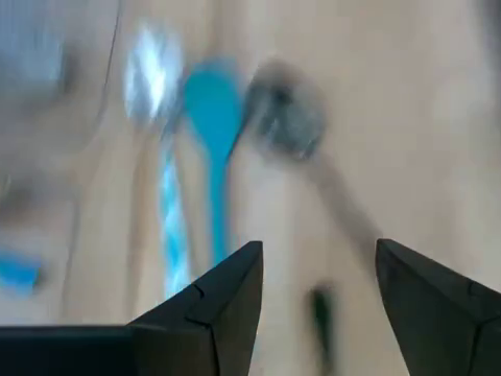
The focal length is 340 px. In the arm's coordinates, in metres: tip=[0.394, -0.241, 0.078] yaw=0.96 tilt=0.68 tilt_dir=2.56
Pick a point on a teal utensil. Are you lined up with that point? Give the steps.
Teal utensil: pixel (212, 97)
Spot straight below the gripper: (309, 273)
Error right in the image ~ -0.059 m
Error up in the image ~ 0.108 m
Image right, in the arm's axes = (cos(yaw), sin(yaw)) = (cos(0.96), sin(0.96)) = (0.574, 0.819)
Image up, in the arm's axes = (-sin(yaw), cos(yaw)) = (-0.819, 0.574)
Move = error right * image right + error up * image up = -0.059 * (0.574, 0.819) + 0.108 * (-0.819, 0.574) = (-0.122, 0.014) m
New position = tip + move = (0.394, -0.241) + (-0.122, 0.014) = (0.272, -0.227) m
Length of the move = sqrt((-0.122)**2 + 0.014**2) = 0.123 m
Lined up (within 0.02 m)? 0.123 >= 0.02, so no
